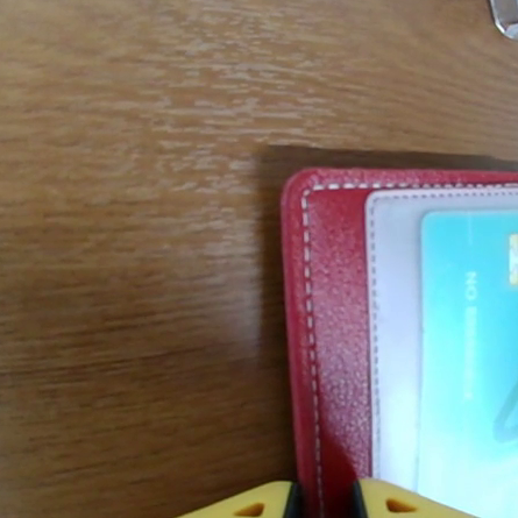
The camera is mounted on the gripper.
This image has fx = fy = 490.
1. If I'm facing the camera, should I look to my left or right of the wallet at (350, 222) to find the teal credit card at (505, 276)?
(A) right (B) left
(B) left
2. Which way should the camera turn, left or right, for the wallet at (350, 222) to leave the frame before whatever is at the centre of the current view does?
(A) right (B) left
(B) left
